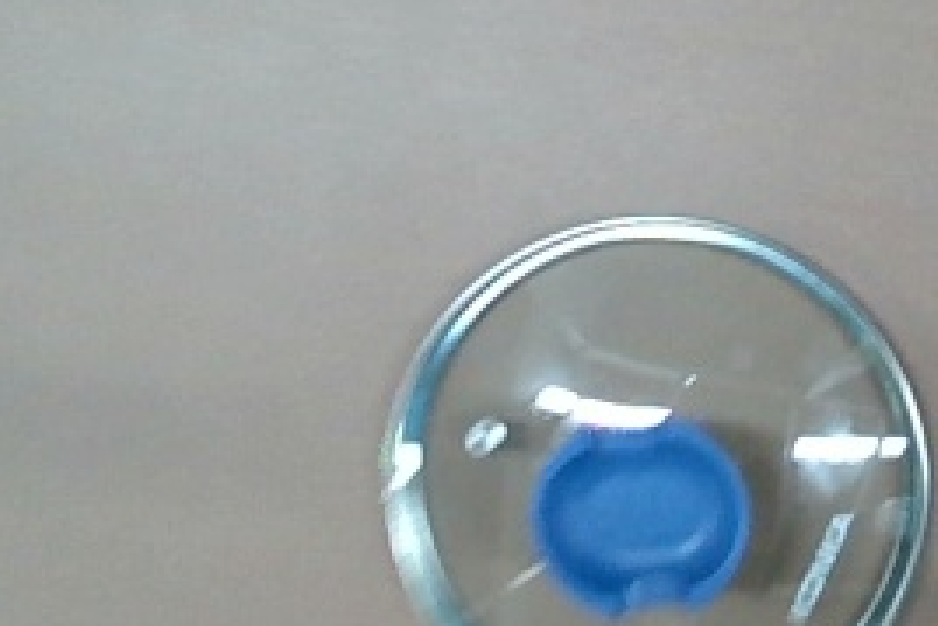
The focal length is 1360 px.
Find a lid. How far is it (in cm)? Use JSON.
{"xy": [659, 484], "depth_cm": 38.7}
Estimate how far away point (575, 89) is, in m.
0.432
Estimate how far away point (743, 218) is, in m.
0.430
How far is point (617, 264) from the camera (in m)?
0.434
